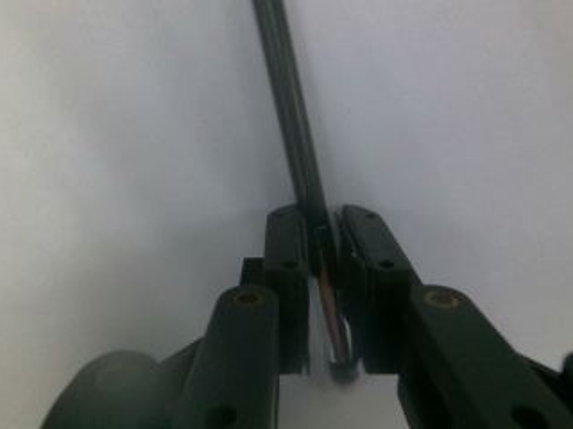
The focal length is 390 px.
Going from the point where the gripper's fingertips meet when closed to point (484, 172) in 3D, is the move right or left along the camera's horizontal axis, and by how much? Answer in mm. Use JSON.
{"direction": "right", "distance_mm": 44}

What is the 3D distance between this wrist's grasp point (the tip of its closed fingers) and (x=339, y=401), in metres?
0.053

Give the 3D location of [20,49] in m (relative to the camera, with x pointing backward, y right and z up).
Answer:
(-0.098, -0.068, 0.042)

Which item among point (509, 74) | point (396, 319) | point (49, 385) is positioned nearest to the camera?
point (396, 319)

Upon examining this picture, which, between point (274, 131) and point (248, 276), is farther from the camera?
point (274, 131)

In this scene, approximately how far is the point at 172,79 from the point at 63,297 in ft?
0.235

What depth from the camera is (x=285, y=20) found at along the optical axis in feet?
0.305

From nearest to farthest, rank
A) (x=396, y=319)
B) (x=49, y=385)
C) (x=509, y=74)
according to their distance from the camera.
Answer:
(x=396, y=319) < (x=509, y=74) < (x=49, y=385)

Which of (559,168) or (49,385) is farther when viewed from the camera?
(49,385)

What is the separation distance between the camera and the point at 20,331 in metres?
0.118

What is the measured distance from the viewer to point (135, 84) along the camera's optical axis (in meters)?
0.100

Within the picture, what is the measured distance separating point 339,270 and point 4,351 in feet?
0.355

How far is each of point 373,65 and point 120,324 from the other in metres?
0.102

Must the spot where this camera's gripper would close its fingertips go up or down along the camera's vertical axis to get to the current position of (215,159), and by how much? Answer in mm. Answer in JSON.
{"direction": "up", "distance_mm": 21}

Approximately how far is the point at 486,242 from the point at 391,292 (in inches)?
2.05

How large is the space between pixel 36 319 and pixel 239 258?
65mm

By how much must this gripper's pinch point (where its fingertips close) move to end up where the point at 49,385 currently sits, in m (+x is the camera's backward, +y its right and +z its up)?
(-0.010, -0.084, -0.048)

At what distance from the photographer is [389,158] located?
10.3 cm

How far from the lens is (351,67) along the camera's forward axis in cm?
9.7

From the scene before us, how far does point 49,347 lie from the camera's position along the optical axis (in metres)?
0.119

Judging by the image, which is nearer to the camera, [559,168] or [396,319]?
[396,319]

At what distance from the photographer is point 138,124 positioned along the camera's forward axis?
4.02 inches

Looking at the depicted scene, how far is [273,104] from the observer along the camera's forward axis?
100 mm

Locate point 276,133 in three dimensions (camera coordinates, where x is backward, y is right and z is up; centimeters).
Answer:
(-10.2, -0.3, 2.1)

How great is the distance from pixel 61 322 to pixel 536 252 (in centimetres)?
13.9

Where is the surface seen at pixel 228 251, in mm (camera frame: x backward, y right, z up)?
(-110, -16, -10)

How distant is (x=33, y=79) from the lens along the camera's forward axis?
0.100 meters
